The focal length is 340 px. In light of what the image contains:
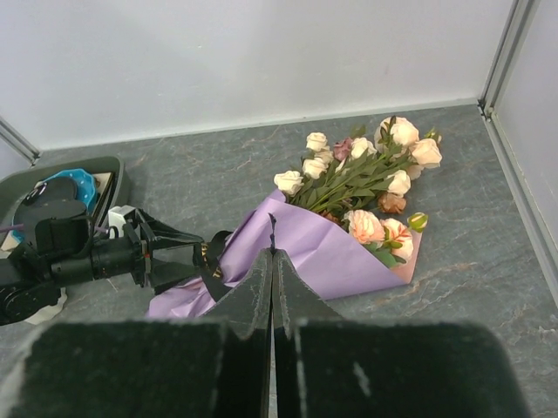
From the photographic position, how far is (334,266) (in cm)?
46.8

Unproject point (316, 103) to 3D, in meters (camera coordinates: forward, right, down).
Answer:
(0.781, 0.091, -0.245)

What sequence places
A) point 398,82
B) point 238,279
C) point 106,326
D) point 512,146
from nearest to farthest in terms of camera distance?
1. point 106,326
2. point 238,279
3. point 512,146
4. point 398,82

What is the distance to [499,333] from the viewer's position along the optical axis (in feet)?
1.504

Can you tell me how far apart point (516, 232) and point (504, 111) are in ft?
0.935

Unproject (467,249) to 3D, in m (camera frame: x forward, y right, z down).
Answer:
(0.534, 0.301, 0.063)

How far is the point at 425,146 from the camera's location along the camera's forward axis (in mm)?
526

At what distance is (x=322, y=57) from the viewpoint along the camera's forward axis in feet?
2.257

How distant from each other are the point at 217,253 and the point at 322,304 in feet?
1.453

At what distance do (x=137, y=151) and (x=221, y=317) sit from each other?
866 mm

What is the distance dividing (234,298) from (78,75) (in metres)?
0.867

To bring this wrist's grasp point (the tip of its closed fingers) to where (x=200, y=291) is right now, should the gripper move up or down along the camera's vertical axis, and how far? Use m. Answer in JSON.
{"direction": "down", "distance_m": 0.102}

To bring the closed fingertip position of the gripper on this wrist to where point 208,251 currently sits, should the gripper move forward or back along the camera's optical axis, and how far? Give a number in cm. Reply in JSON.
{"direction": "forward", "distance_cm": 36.8}

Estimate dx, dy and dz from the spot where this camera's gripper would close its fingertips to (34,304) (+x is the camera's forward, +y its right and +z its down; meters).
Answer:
(0.262, -0.294, 0.094)

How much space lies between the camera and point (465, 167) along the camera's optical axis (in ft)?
2.043

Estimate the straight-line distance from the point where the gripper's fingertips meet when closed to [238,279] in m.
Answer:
0.381

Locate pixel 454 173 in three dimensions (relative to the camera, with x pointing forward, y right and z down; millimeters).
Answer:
(620, 325, -67)

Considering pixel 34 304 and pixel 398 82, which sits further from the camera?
pixel 398 82

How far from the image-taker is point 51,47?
71.1cm

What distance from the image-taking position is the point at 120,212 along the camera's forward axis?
56.6 cm

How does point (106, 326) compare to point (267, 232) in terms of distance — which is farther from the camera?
point (267, 232)

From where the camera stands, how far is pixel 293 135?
0.767m

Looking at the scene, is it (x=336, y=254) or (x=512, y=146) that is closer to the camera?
(x=336, y=254)

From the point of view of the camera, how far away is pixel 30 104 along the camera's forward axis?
83.9 centimetres

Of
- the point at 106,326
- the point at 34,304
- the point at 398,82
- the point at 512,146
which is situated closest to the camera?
the point at 106,326

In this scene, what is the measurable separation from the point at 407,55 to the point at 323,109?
20.6 centimetres

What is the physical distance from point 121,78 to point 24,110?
30.7 centimetres
